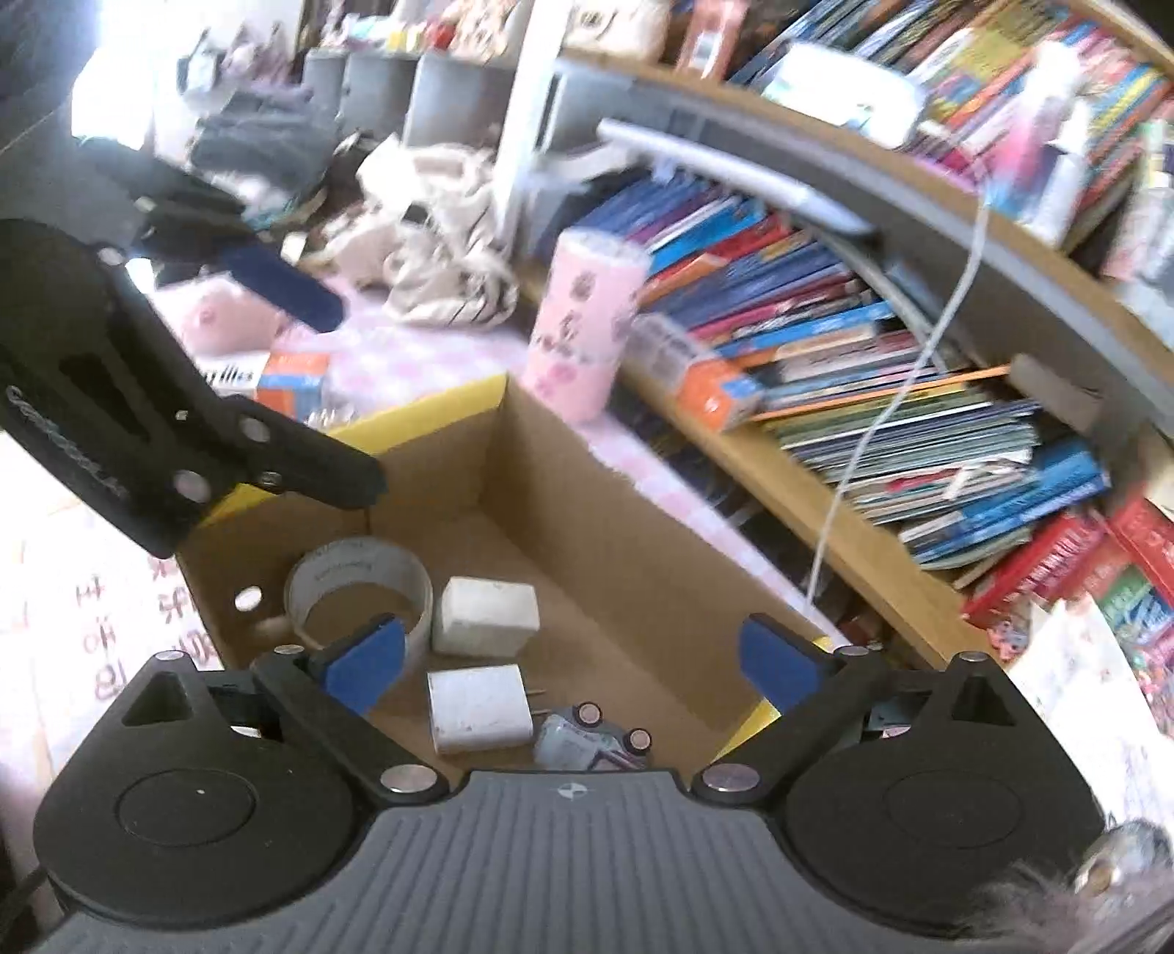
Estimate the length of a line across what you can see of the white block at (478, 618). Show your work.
Real span: about 5.7 cm
Edges: (436, 614), (540, 626)
Span in the image = sqrt((540 - 436)^2 + (626 - 614)^2) = 105 px
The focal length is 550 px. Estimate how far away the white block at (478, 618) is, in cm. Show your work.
Distance = focal length * real span / span in the image = 550 * 5.7 / 105 = 29.9 cm
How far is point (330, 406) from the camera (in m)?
0.448
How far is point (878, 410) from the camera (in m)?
0.412
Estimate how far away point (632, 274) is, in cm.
41.7
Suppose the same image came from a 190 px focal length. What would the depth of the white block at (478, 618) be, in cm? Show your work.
Distance = focal length * real span / span in the image = 190 * 5.7 / 105 = 10.3 cm
